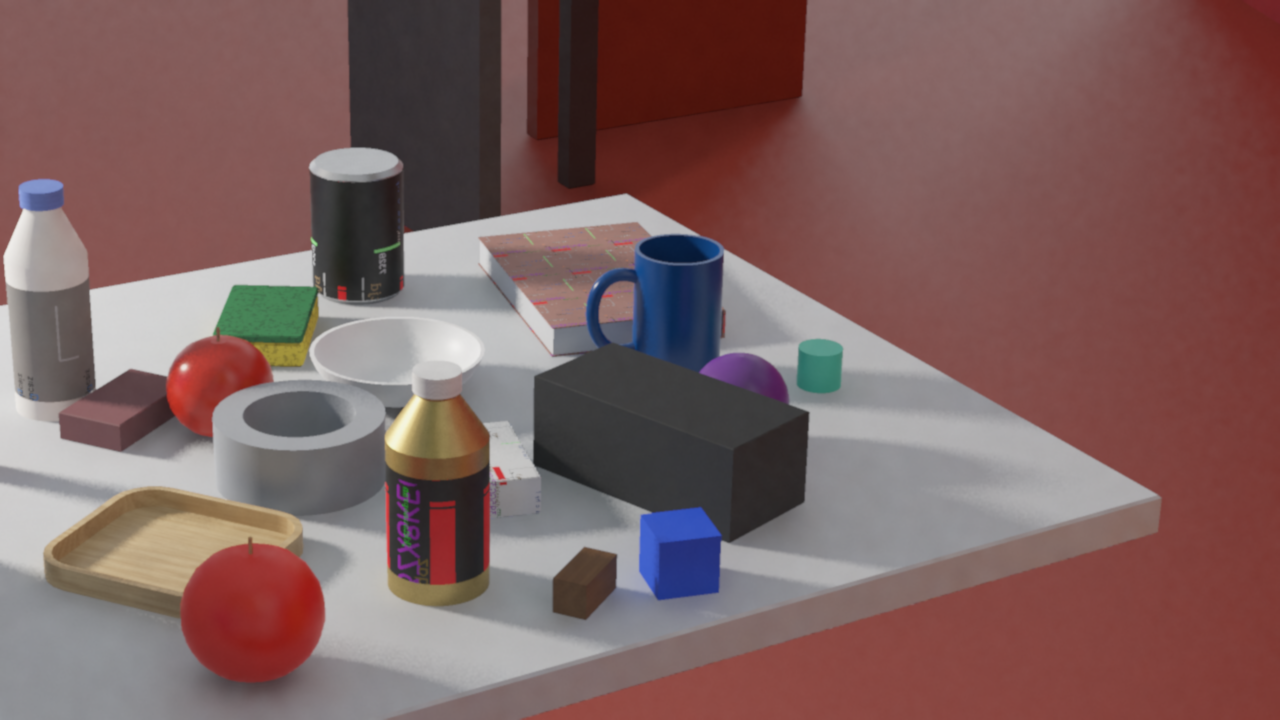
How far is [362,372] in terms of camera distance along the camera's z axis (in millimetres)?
1852

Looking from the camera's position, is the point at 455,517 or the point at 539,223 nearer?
the point at 455,517

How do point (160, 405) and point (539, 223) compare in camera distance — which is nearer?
point (160, 405)

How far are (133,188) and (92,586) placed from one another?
10.549 feet

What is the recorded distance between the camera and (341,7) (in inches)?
231.02

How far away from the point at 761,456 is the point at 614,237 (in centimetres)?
49.4

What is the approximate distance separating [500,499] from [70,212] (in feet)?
10.02

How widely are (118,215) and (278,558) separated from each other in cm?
319.8

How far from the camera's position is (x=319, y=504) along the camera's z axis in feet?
5.39

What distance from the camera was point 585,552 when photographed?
5.100 feet

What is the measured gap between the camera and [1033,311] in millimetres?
4198

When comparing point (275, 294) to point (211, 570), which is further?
point (275, 294)

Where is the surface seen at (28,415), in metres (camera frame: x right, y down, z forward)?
(-0.436, 0.040, 1.773)

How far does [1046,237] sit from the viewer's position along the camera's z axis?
4535mm

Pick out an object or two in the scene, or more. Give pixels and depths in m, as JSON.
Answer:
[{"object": "mug", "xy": [670, 299], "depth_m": 1.814}, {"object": "block", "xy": [679, 553], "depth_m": 1.541}]

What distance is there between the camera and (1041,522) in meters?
1.66

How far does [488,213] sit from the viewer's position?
4239 mm

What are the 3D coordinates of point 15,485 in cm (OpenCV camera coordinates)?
(-42.1, 8.5, 167.5)
